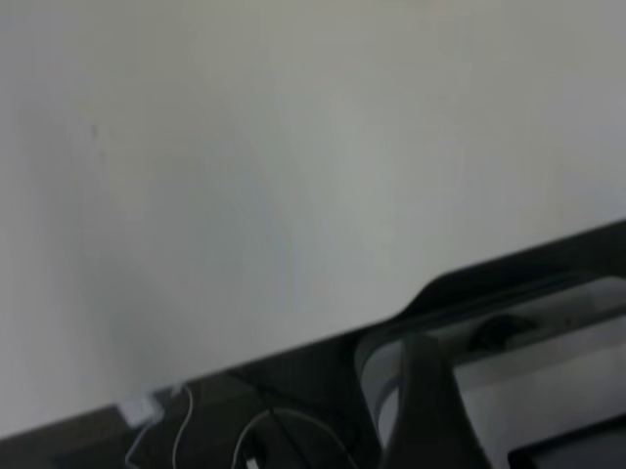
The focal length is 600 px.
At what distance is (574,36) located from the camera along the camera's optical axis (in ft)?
1.761

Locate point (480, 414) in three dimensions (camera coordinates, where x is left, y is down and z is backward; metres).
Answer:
(-0.253, 0.273, -0.948)

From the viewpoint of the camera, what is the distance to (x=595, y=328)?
94.9 centimetres

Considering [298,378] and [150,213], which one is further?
[298,378]

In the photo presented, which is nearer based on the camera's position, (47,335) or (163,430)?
(47,335)

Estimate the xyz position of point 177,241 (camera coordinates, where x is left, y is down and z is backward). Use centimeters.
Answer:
(12.4, 0.0, -52.4)

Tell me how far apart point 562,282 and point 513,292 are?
0.103 meters

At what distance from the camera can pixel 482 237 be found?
21.42 inches

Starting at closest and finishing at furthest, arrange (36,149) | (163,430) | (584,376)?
(36,149) → (584,376) → (163,430)

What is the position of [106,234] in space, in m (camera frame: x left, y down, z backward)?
(0.184, -0.007, -0.520)

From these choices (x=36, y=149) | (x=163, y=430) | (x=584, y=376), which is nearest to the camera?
(x=36, y=149)

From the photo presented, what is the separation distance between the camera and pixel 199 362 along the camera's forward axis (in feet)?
1.754

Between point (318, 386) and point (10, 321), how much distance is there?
55.77 inches

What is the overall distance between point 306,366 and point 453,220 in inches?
54.33

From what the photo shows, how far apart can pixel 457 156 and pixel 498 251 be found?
94mm

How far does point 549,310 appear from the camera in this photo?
1197 mm

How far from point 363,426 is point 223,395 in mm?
448

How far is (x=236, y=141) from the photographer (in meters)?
0.522

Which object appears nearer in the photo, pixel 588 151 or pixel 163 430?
pixel 588 151

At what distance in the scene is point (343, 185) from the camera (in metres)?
0.531

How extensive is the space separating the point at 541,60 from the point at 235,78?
0.270m

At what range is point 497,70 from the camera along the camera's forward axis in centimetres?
53.4

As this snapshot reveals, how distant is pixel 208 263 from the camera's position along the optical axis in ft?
1.732
